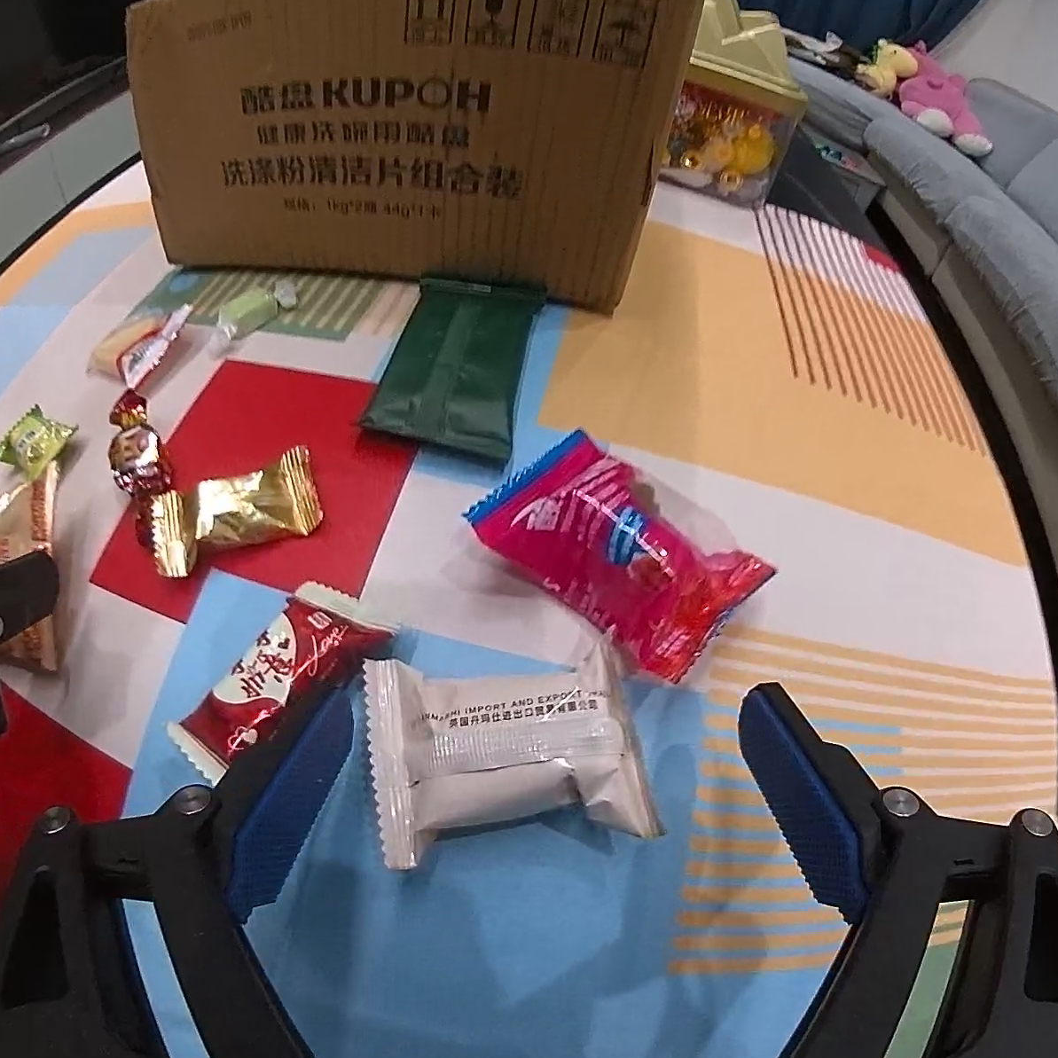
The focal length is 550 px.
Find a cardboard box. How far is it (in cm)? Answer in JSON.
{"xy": [457, 106], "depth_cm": 14.4}
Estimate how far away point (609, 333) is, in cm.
22.0
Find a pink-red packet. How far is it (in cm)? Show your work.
Location: (575, 519)
Edges: (520, 471), (720, 627)
Apparent span = sqrt((720 - 520)^2 + (627 - 471)^2) = 254 px
Real span: about 6.7 cm
Distance = focal length * real span / apparent span = 550 * 6.7 / 254 = 14.5 cm
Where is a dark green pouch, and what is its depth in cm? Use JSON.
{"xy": [447, 387], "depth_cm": 18.0}
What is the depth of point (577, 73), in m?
0.130
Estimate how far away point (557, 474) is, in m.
0.154
